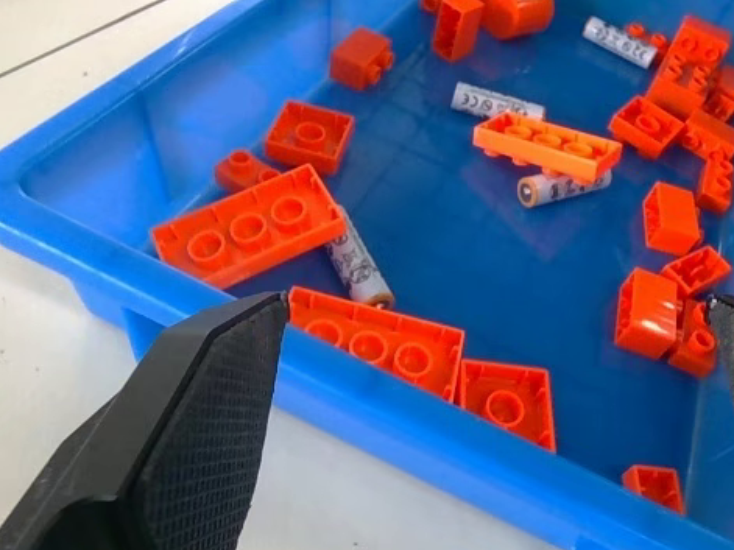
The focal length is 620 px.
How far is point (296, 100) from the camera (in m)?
0.277
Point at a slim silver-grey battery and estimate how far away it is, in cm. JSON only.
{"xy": [357, 271], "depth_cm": 21.6}
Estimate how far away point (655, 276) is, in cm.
23.7
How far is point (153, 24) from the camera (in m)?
0.302
